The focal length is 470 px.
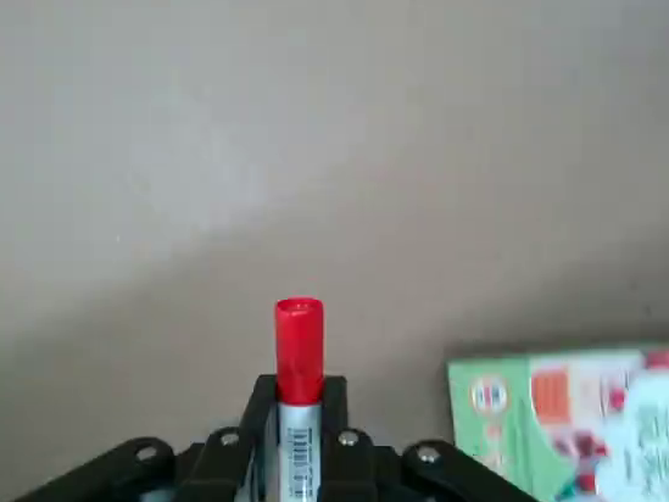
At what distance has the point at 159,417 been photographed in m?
0.40

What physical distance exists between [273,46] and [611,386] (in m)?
0.36

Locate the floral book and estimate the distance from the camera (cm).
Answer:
(595, 438), 35.4 cm

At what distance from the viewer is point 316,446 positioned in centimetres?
14.0

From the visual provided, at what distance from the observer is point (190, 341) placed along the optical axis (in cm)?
39.3

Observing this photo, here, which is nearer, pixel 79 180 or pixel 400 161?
pixel 400 161

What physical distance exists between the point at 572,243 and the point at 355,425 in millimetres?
221

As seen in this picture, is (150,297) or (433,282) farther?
(150,297)

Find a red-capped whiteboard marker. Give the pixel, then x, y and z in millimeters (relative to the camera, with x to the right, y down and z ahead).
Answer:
(299, 369), at (-10, 35, 137)

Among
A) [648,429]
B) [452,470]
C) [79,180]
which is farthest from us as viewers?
[79,180]

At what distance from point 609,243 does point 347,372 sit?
0.732 feet

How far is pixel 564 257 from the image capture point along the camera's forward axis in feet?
1.18

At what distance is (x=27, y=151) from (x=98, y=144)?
0.07 metres

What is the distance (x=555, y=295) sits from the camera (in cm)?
36.1

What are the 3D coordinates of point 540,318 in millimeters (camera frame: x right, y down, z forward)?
(158, 52, 363)

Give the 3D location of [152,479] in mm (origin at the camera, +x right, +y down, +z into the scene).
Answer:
(-38, 48, 99)

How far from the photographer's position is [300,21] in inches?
14.48

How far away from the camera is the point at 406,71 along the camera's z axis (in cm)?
36.2

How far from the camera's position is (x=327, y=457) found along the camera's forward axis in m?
0.10
